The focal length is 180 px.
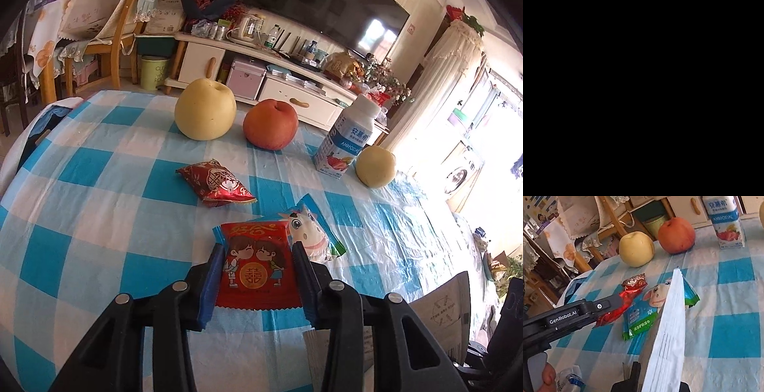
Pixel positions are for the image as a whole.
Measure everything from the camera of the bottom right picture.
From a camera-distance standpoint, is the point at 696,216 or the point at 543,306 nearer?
the point at 696,216

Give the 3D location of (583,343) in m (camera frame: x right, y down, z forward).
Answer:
(-0.113, 0.089, 0.312)

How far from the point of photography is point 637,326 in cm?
24.3

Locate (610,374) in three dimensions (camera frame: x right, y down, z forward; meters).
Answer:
(-0.045, 0.108, 0.221)

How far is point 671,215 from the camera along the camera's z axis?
4.612 feet

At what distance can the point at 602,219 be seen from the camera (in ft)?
4.511

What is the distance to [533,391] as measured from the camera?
0.136 m

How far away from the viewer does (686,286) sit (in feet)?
0.800

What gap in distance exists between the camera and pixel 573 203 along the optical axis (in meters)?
1.326

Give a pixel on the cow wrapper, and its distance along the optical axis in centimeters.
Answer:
[651, 304], 24.6 centimeters

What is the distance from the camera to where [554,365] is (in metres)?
0.311

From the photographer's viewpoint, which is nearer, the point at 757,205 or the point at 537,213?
the point at 757,205

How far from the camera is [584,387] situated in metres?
0.228

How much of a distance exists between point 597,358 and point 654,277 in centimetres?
18.1

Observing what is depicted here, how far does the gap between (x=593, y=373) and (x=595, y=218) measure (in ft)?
4.807

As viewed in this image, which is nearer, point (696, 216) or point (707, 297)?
point (707, 297)

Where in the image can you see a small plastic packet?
(570, 388)

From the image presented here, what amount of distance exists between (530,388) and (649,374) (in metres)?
0.143

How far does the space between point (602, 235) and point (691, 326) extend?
145.8 centimetres

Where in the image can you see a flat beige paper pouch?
(666,351)
